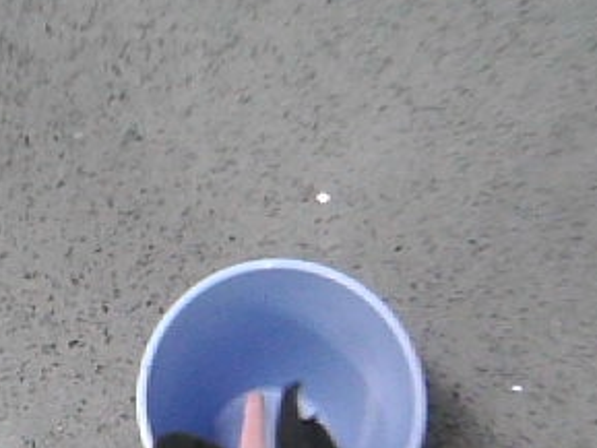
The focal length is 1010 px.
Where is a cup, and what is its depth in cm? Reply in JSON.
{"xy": [269, 325], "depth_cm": 32.7}
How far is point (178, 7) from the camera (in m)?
0.447
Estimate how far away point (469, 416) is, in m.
0.381
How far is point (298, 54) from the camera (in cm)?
43.8
